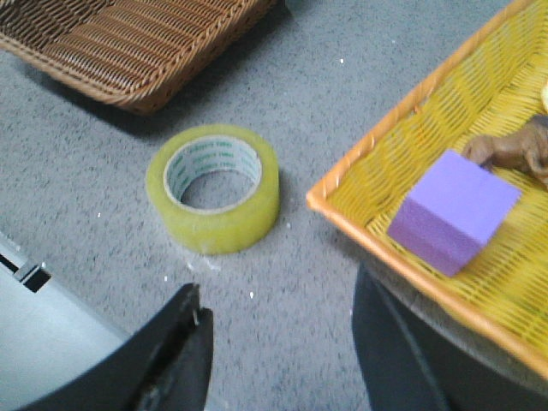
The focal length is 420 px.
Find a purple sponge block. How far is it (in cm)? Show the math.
Location: (454, 210)
Opposite edges: (420, 257), (483, 168)
Span in the image = sqrt((483 - 420)**2 + (257 - 168)**2) = 109 px
Actual span ~ 8.1 cm
Distance = focal length * actual span / span in the image = 420 * 8.1 / 109 = 31.2 cm
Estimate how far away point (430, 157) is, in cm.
39.0
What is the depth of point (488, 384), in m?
0.066
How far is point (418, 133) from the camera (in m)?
0.376
